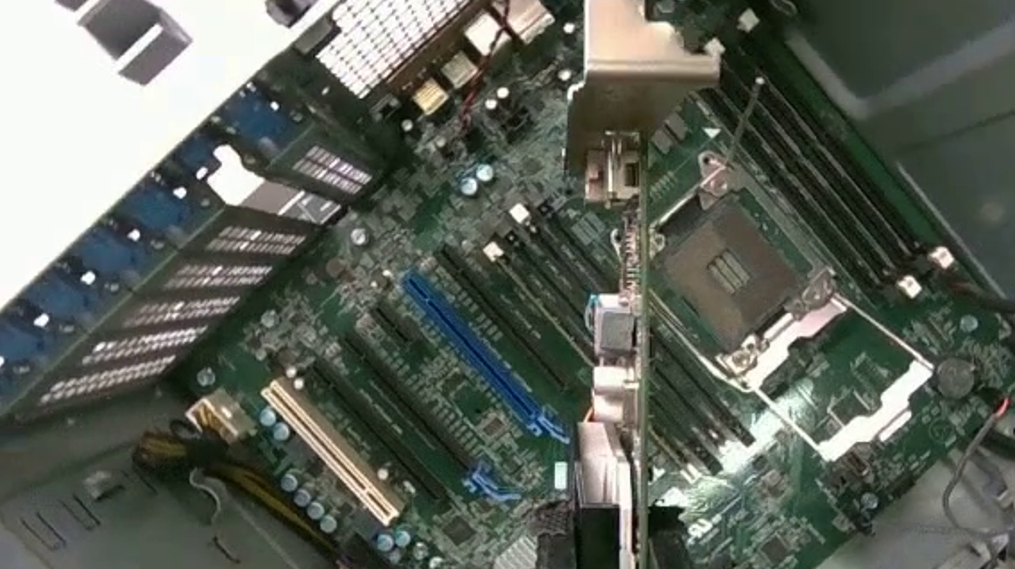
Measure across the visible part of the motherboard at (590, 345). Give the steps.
Physical size ≈ 30.7 cm
Opposite edges: (369, 543), (844, 118)
Apparent size = √((844 − 369)² + (543 − 118)²) = 637 px
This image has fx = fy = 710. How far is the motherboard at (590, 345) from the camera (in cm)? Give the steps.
Distance = focal length × physical size / apparent size = 710 × 30.7 / 637 = 34.2 cm
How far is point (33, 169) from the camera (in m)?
0.342
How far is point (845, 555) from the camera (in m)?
0.364
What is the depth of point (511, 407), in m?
0.341
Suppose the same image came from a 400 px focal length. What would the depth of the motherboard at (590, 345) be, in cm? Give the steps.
Distance = focal length × physical size / apparent size = 400 × 30.7 / 637 = 19.3 cm
